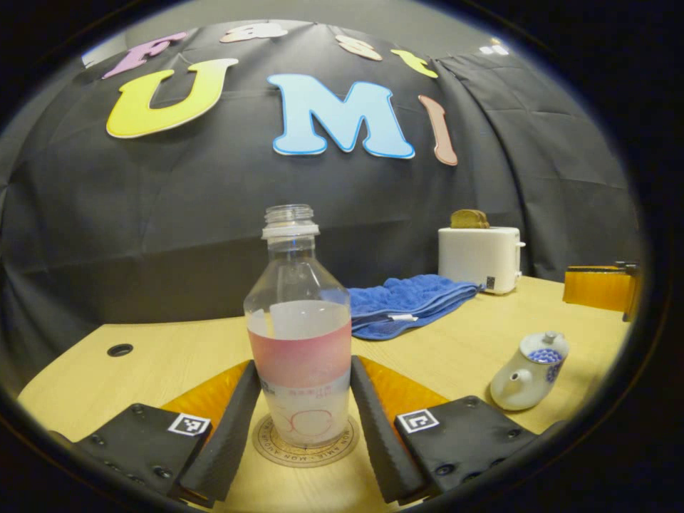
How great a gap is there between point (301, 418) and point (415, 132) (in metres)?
0.741

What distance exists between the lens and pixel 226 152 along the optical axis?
1.237 ft

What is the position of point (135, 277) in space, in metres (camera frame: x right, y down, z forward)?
(-0.423, 0.050, 0.324)

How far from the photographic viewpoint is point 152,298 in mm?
345

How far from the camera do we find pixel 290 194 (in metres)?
0.439

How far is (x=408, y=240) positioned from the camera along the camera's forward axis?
0.561m

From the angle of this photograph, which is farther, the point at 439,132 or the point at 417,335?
the point at 439,132

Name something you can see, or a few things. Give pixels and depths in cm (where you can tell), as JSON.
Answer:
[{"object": "pale wooden worktop", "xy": [162, 356], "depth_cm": 24.4}, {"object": "round brown coaster", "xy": [305, 443]}, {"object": "pink label", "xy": [298, 335], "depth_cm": 9.8}]

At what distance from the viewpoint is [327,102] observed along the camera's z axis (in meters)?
0.449

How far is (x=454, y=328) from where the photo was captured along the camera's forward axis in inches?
13.69

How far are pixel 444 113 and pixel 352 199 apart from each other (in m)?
0.601

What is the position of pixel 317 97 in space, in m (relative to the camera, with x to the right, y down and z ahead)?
(-0.036, -0.452, 0.438)

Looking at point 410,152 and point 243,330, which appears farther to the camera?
point 410,152

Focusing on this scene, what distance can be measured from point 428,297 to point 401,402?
37.5cm

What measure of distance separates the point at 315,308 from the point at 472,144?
0.945m

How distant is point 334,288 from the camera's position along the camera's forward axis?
0.113m

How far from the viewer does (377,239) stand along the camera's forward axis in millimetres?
527

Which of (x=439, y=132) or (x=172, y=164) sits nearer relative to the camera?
(x=172, y=164)
